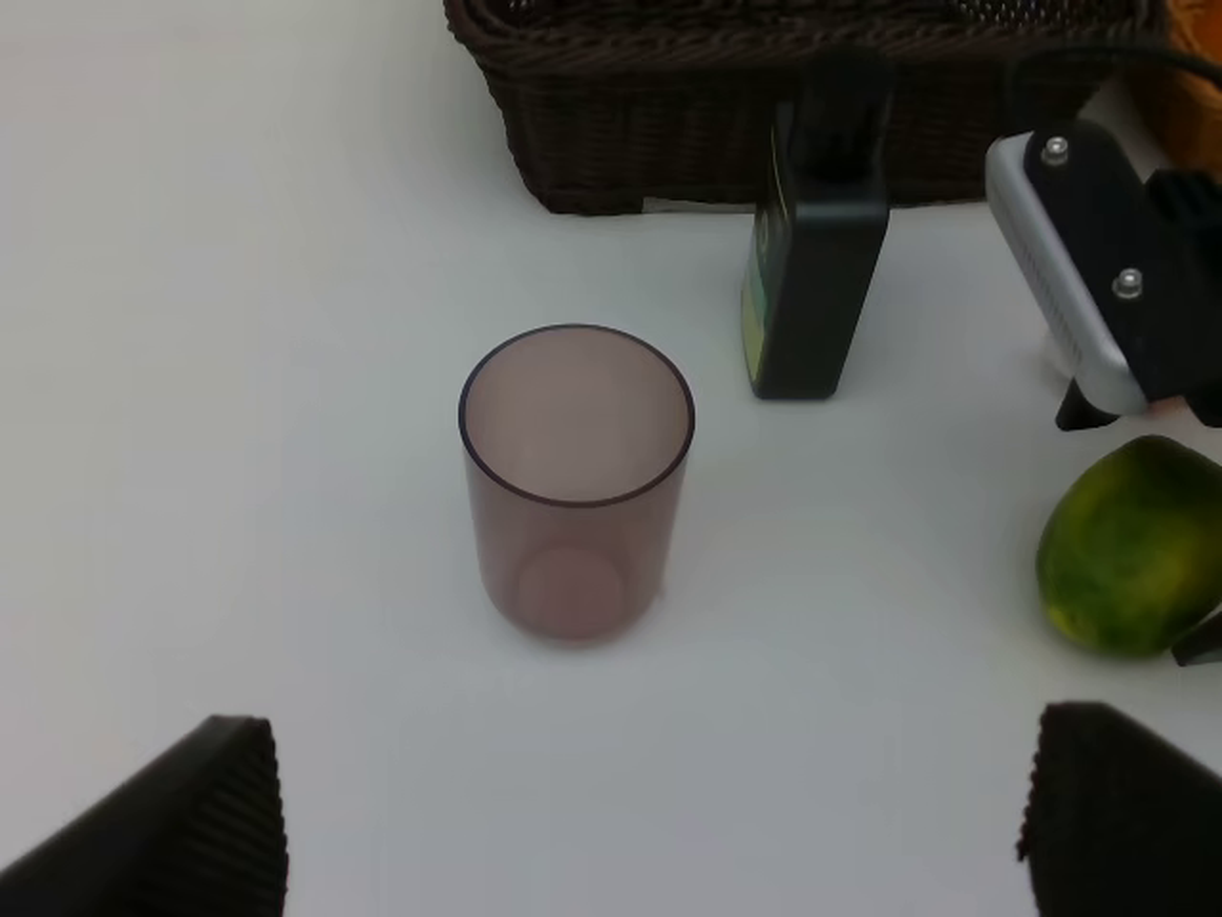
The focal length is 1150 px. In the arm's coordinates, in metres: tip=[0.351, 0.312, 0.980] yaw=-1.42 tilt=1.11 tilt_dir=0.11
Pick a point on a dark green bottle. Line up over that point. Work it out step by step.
Dark green bottle: pixel (820, 268)
Where the gripper would land: below the image
Offset right in the image ~ 0.088 m
Offset up in the image ~ 0.286 m
Image right, in the arm's axes = (cos(yaw), sin(yaw)) = (cos(-1.42), sin(-1.42)) = (0.150, -0.989)
Image up, in the arm's axes = (-sin(yaw), cos(yaw)) = (0.989, 0.150)
Move = offset right * image right + offset up * image up = 0.088 * (0.150, -0.989) + 0.286 * (0.989, 0.150) = (0.296, -0.044) m
New position = tip + move = (0.351, 0.312) + (0.296, -0.044) = (0.647, 0.268) m
Distance to move = sqrt(0.296**2 + (-0.044)**2) = 0.299 m
Already lined up (within 0.02 m)? 0.299 >= 0.02, so no
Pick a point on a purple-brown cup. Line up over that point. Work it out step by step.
Purple-brown cup: pixel (575, 480)
Where the gripper would land: below the image
Offset right in the image ~ -0.001 m
Offset up in the image ~ 0.207 m
Image right, in the arm's axes = (cos(yaw), sin(yaw)) = (cos(-1.42), sin(-1.42)) = (0.150, -0.989)
Image up, in the arm's axes = (-sin(yaw), cos(yaw)) = (0.989, 0.150)
Move = offset right * image right + offset up * image up = -0.001 * (0.150, -0.989) + 0.207 * (0.989, 0.150) = (0.205, 0.032) m
New position = tip + move = (0.351, 0.312) + (0.205, 0.032) = (0.556, 0.344) m
Distance to move = sqrt(0.205**2 + 0.032**2) = 0.207 m
Already lined up (within 0.02 m)? 0.207 >= 0.02, so no
